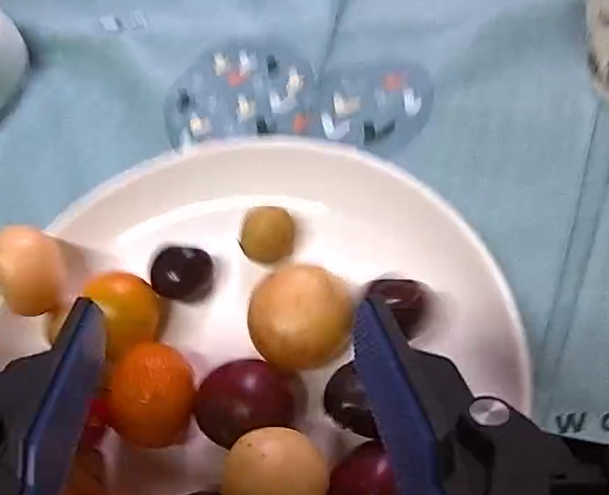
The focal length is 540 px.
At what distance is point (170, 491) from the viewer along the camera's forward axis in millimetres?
217

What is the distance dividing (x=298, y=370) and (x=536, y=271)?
11.7 centimetres

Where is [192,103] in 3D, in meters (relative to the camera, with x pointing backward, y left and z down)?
(-0.333, 0.071, -0.092)

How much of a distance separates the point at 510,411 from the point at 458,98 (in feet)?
0.797

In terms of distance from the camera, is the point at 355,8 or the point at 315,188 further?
the point at 355,8

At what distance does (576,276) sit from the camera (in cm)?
23.1

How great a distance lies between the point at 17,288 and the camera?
0.730ft

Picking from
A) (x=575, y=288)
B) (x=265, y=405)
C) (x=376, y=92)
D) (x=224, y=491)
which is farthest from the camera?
(x=376, y=92)

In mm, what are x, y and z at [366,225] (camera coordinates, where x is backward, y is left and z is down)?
(-252, -29, -10)

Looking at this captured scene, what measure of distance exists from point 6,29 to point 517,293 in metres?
0.409

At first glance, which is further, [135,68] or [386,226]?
[135,68]

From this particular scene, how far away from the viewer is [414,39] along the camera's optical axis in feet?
1.048

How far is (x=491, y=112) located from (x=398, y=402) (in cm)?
23.2

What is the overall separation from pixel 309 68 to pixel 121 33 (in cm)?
16.5

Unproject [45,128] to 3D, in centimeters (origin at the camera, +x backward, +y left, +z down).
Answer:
(-35.7, 18.9, -8.5)

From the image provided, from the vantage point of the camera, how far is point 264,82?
332 mm

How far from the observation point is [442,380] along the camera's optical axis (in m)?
0.094

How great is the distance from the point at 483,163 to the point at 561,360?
11.0 cm

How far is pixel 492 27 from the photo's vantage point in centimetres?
30.7

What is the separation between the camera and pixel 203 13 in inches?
14.96

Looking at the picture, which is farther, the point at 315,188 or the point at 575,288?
the point at 315,188

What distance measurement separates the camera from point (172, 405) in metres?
0.202

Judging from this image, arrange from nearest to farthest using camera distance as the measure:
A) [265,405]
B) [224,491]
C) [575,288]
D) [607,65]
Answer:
[224,491] < [265,405] < [575,288] < [607,65]
